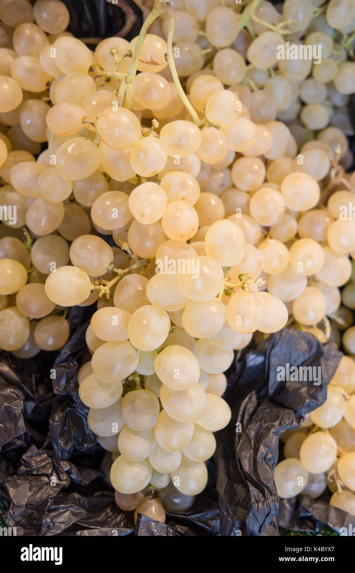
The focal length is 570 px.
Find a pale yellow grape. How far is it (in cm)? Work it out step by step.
Position in the image: (177, 368)
Edges: (161, 352), (194, 383)
Apparent size = √((194 − 161)² + (383 − 352)²) = 45 px
Physical size ≈ 1.9 cm
Distance from the camera = focal length × physical size ÷ apparent size = 570 × 1.9 ÷ 45 = 24.1 cm
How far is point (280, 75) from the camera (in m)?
0.315
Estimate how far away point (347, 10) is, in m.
0.299
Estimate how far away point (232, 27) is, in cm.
28.7
